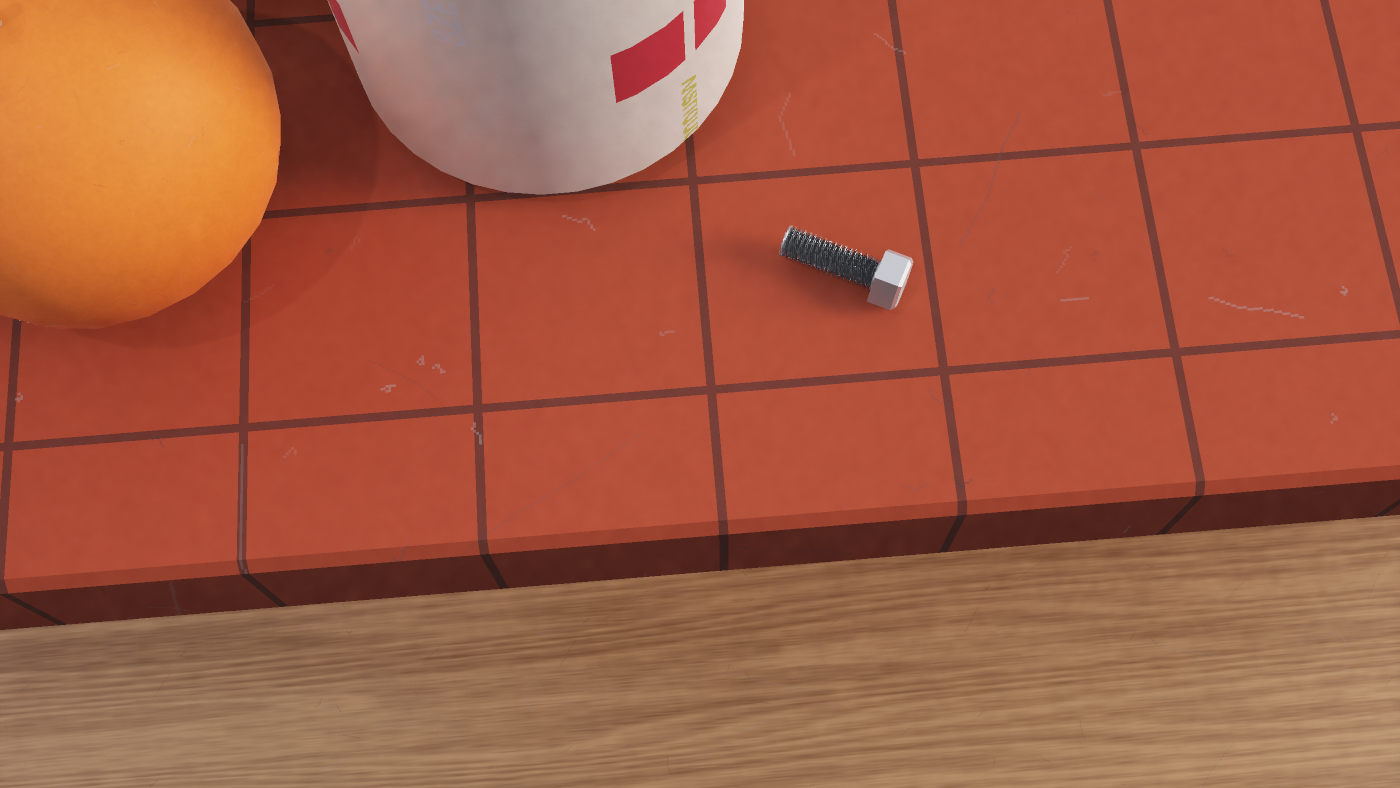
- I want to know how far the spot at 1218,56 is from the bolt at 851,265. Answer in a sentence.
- They're about 8.4 cm apart.
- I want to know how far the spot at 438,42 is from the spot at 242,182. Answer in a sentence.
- They're about 4.1 cm apart.
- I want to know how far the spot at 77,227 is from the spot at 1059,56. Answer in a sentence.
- They're about 17.6 cm apart.
